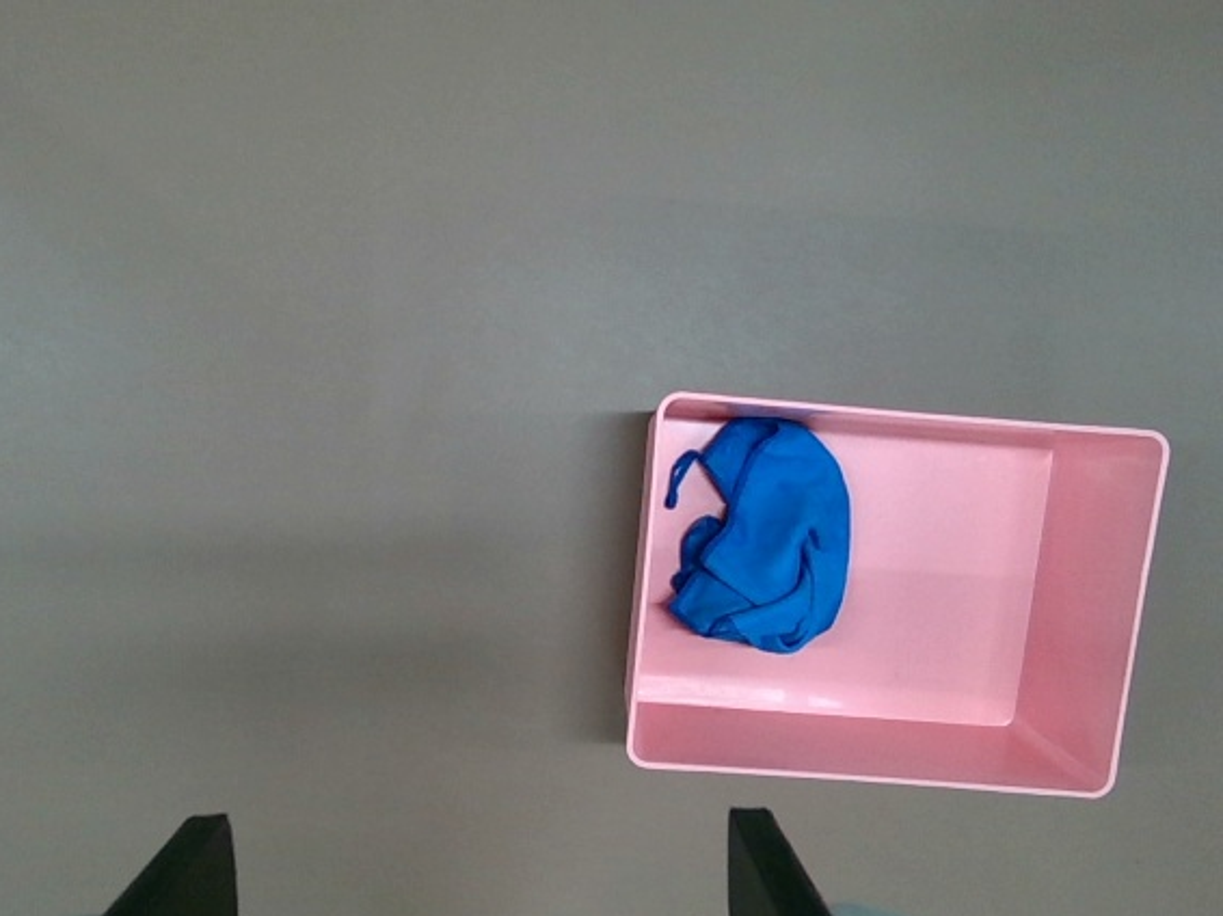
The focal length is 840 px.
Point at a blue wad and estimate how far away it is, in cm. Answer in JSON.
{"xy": [765, 534], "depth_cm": 59.3}
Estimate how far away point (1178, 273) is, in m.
0.60
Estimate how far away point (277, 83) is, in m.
0.59
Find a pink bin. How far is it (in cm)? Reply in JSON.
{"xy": [1094, 608], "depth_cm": 56.9}
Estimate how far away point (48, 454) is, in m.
0.62
